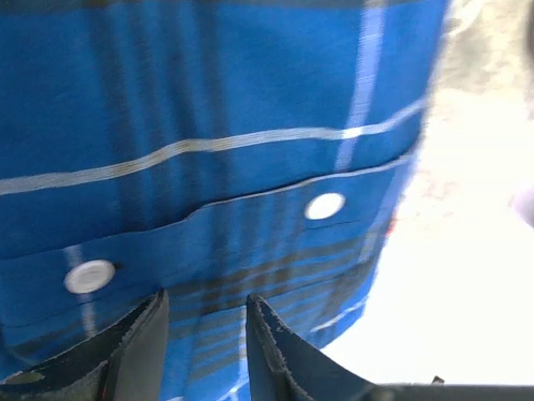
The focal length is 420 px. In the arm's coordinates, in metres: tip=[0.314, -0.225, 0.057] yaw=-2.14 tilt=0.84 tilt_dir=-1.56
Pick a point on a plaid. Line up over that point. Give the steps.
Plaid: pixel (156, 134)
Going straight down, the gripper lands at: (190, 292)
Gap right in the picture ≈ -0.016 m
Gap up in the picture ≈ 0.060 m
Picture right, in the arm's axes = (cos(yaw), sin(yaw)) = (cos(-2.14), sin(-2.14)) = (-0.539, -0.842)
Picture up, in the arm's axes = (-sin(yaw), cos(yaw)) = (0.842, -0.539)
Move = gap right × picture right + gap up × picture up = -0.016 × (-0.539, -0.842) + 0.060 × (0.842, -0.539) = (0.059, -0.019) m
New position = tip + move = (0.314, -0.225) + (0.059, -0.019) = (0.373, -0.244) m
Length of the move = √(0.059² + (-0.019)²) = 0.062 m
Lined up to begin with (within 0.02 m)? 0.062 ≥ 0.02, so no
